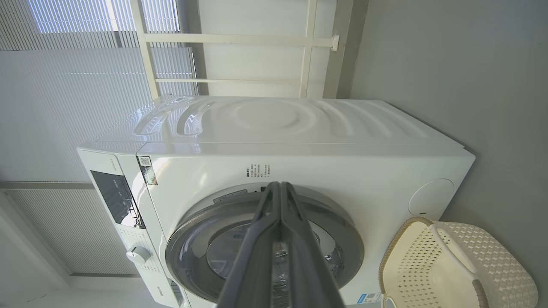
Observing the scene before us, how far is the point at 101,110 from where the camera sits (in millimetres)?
1122

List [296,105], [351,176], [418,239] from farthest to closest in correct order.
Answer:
[296,105]
[418,239]
[351,176]

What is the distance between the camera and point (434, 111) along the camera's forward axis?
0.526 meters

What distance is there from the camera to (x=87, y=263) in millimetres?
1715

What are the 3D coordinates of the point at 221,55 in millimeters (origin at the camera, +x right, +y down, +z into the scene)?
(-249, -479, 1020)

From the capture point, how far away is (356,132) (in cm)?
47.2

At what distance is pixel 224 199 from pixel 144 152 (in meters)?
0.167

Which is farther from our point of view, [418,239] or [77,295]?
[77,295]

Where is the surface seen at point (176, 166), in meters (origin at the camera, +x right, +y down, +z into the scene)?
(-0.175, 0.024, 0.379)

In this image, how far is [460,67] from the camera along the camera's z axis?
0.453 metres

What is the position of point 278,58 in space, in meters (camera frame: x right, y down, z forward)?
(0.026, -0.472, 1.035)

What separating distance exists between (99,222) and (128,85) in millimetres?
1093

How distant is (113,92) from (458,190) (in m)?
1.462

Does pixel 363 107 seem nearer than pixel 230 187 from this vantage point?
No

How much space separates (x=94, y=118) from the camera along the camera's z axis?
114.0cm

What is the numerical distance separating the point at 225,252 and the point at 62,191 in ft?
5.116

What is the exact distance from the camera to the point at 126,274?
1.801m

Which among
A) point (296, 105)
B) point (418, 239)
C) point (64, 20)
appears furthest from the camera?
point (64, 20)

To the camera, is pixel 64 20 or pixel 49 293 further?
pixel 49 293

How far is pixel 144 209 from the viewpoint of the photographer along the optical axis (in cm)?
42.8

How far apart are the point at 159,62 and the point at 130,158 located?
84.9cm

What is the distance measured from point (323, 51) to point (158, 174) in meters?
0.975

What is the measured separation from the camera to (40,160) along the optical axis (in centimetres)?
124.6
